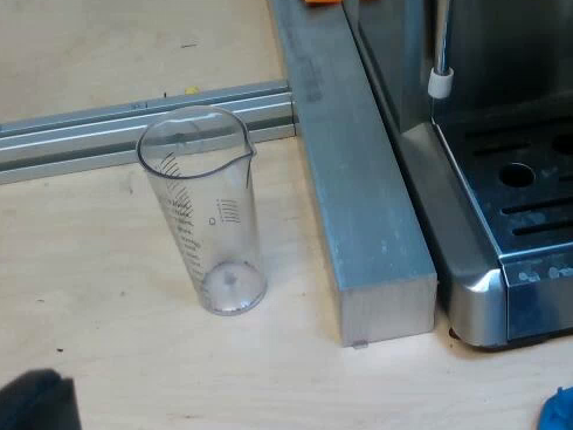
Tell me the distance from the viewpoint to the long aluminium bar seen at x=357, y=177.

Around 40.5 cm.

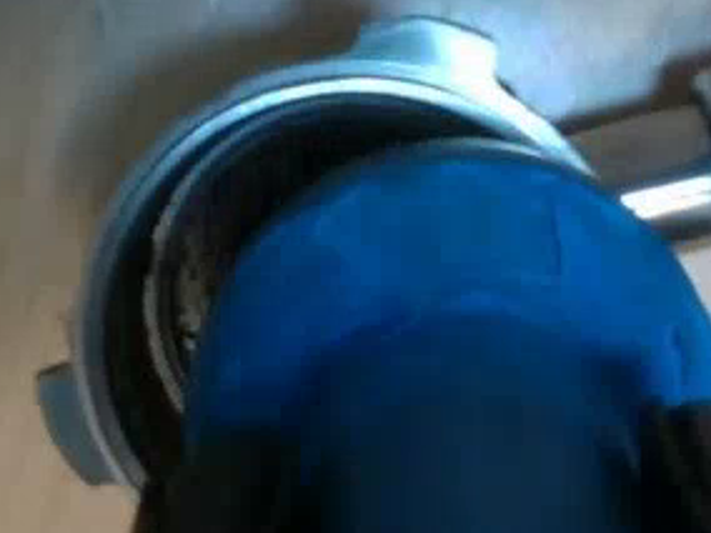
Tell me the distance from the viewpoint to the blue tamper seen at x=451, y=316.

Around 12.4 cm.

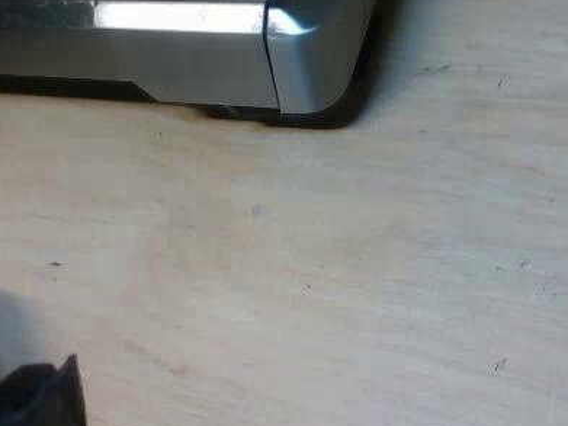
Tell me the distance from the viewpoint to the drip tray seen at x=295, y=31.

Around 32.6 cm.

